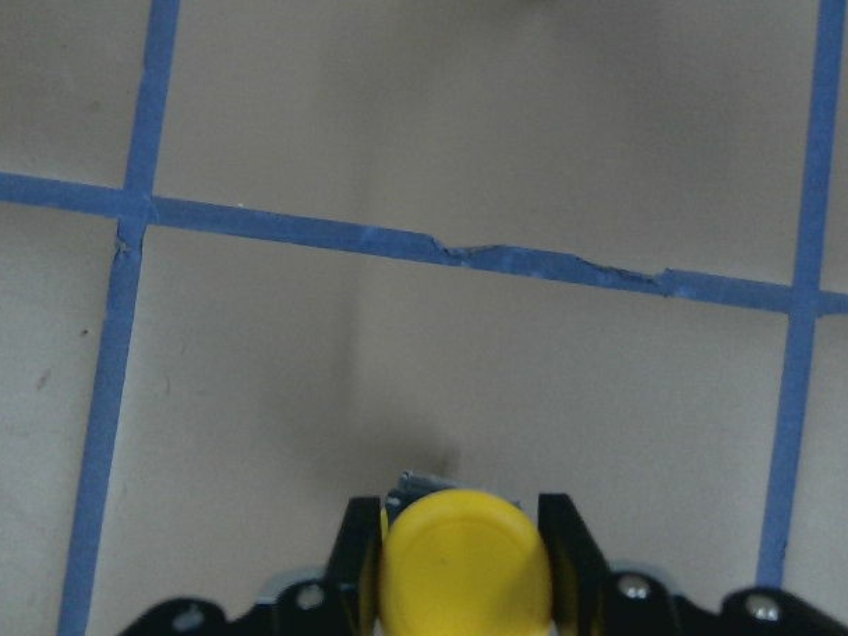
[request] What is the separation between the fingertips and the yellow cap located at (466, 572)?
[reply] 0.019 m.
